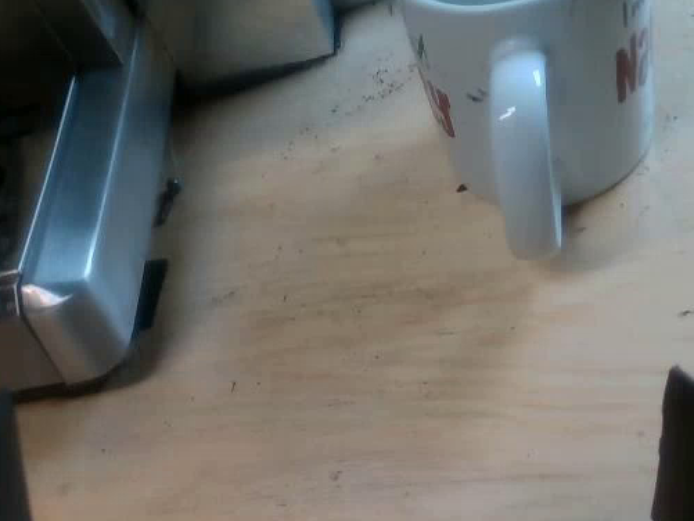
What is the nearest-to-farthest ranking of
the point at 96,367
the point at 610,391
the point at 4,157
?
the point at 610,391 < the point at 96,367 < the point at 4,157

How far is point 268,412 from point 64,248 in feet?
0.316

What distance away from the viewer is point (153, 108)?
382mm

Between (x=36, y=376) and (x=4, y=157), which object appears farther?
(x=4, y=157)

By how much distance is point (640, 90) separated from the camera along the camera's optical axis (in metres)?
0.297

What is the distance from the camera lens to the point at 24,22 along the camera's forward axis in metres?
0.358

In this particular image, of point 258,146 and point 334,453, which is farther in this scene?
point 258,146

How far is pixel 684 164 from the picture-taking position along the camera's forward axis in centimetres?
31.4

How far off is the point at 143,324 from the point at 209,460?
76mm

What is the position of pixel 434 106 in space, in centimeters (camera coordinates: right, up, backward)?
(3.2, 5.6, -30.8)

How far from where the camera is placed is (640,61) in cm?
28.8

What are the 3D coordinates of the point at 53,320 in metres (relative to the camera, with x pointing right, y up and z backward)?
(-0.104, -0.021, -0.301)

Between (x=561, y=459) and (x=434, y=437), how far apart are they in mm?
42

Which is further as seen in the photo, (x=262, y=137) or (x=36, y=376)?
(x=262, y=137)

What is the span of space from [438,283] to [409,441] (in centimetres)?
6.4

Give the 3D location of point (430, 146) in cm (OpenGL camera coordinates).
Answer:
(3.5, 4.9, -36.2)

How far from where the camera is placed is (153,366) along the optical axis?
13.30 inches

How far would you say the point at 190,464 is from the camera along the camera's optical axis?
30.4 centimetres

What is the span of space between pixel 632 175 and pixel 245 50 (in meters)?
0.195

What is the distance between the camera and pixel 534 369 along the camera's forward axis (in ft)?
0.929

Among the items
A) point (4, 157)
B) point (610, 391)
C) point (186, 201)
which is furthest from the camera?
point (186, 201)

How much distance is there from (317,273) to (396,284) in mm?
35

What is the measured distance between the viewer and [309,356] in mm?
316
